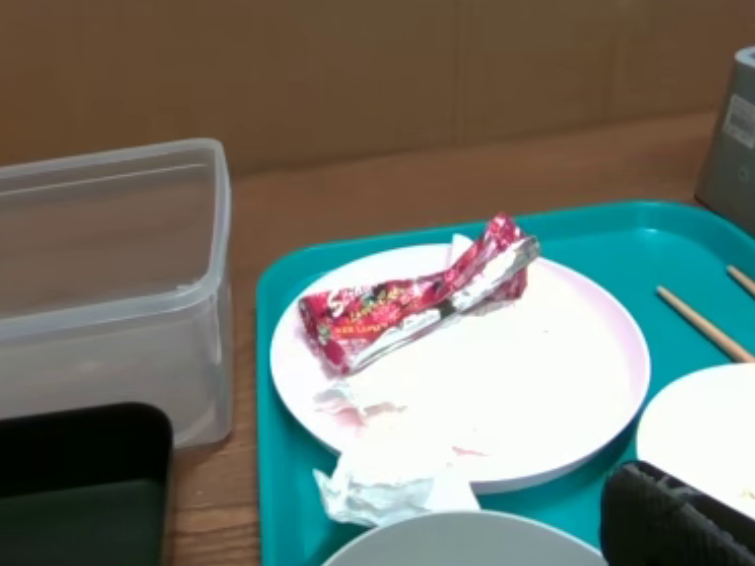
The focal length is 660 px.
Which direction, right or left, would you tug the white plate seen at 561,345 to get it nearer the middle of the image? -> Left.
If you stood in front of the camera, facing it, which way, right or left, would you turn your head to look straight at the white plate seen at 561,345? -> Left.
